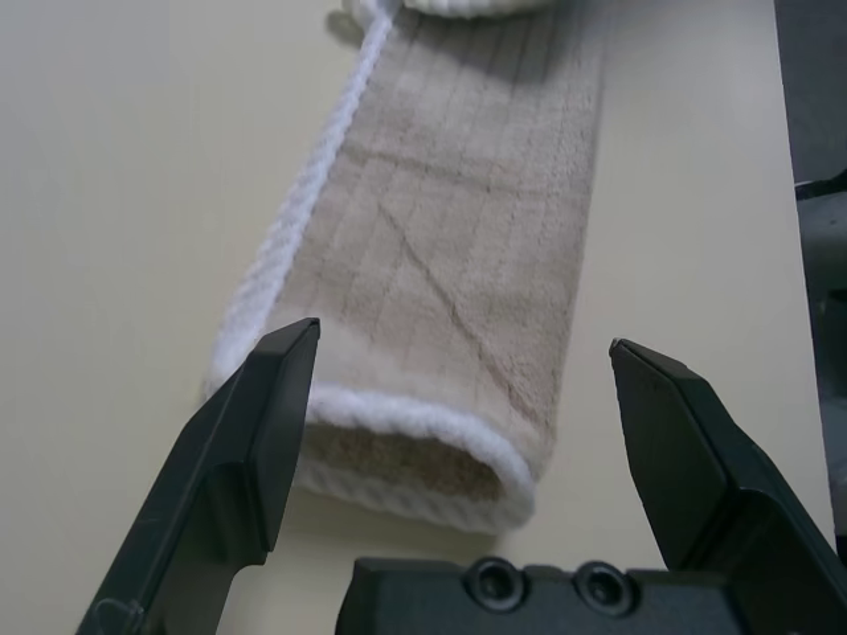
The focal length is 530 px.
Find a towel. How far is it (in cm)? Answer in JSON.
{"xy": [428, 234], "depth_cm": 20.6}
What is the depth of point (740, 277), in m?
0.21
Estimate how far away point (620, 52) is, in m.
0.27
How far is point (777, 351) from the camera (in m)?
0.20
